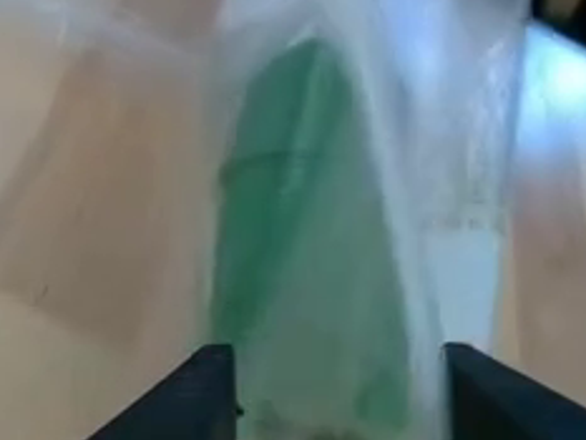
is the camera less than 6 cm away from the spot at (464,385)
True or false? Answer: false
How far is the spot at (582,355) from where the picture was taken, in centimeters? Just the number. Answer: 31.4
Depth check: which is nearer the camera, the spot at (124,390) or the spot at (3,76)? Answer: spot at (124,390)
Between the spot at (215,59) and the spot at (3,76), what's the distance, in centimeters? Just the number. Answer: 8.9
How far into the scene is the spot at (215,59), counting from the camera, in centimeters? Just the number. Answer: 31.3
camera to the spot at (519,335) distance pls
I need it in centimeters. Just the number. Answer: 30.3
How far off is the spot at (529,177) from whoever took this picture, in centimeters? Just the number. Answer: 37.8
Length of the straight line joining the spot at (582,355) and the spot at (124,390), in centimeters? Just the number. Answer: 18.7
